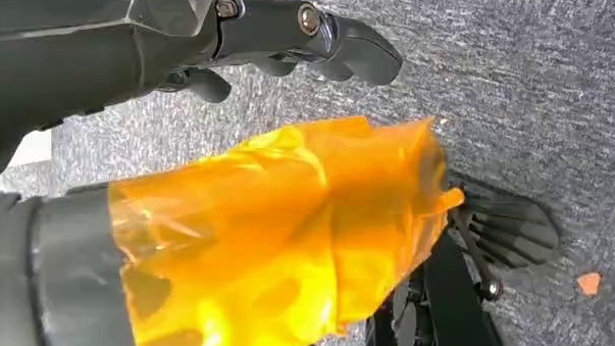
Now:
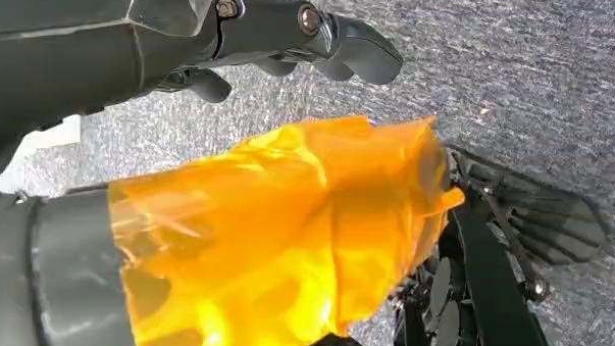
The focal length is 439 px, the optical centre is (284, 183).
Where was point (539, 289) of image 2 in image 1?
[492, 289]
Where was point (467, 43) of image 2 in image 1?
[425, 57]
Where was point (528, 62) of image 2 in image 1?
[482, 74]
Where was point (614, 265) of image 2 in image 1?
[568, 266]
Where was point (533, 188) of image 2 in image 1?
[492, 194]
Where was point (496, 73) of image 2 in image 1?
[453, 85]
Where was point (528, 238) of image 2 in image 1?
[488, 242]
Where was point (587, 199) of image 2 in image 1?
[541, 203]
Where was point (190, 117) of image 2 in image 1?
[161, 133]
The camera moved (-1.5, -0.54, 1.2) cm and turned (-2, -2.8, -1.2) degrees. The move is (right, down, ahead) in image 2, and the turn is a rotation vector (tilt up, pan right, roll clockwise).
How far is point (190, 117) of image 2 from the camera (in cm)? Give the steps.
Same point in image 1: (161, 133)
Lens distortion: small
Corrected for the turn = (161, 133) rotated by (2, 2.8, 1.2) degrees = (185, 116)
Parallax in x = 185 - 190 = -5 px, too small to triangulate
Depth by eye ≈ 101.9 cm
